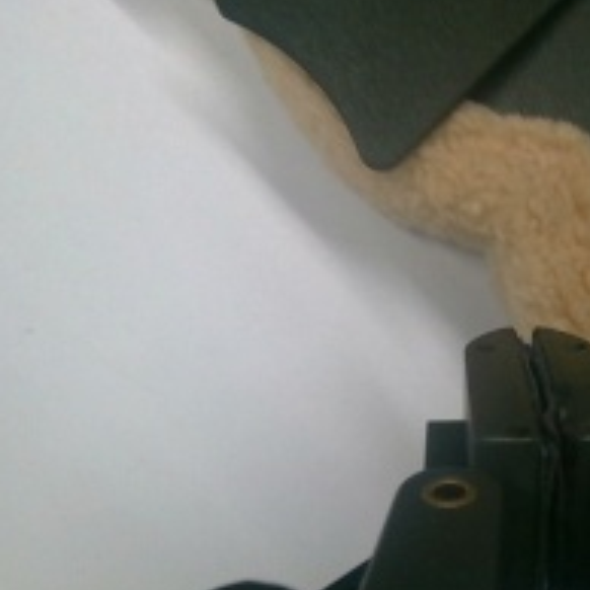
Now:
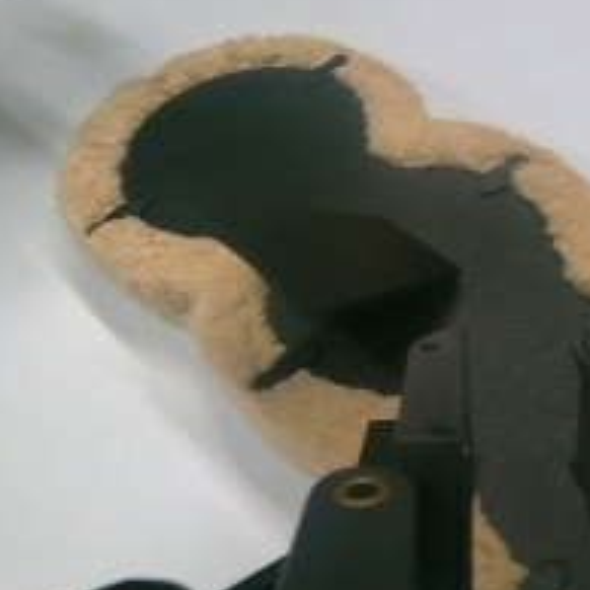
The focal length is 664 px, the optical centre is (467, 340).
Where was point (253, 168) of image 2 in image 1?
out of view
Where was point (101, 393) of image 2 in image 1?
[92, 76]
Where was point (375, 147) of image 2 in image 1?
out of view
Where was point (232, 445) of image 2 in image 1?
[272, 164]
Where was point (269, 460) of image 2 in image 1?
[321, 189]
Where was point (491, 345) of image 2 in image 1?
out of view
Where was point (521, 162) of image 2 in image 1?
out of view
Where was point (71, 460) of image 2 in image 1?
[60, 161]
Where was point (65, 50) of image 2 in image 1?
out of view
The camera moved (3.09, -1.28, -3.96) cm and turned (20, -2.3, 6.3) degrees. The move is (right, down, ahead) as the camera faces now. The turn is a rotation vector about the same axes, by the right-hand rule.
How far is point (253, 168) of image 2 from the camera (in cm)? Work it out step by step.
In image 1: out of view, so can't triangulate
Depth ≈ 22.7 cm
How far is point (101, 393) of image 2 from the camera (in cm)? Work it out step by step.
In image 1: (92, 76)
Lens distortion: small
Corrected for the turn = (92, 76) rotated by (-20, 2.3, -6.3) degrees = (135, 360)
Parallax in x = 135 - 101 = 34 px
Pixels from centre = 135 - 467 = -332 px
Depth = (focal length · move right - pixels from centre · move ahead) / parallax = (664 · 3.09 - (-332) · (-3.96)) / 34 = (2051.76 - 1314.72) / 34 = 737.04 / 34 = 21.7 cm
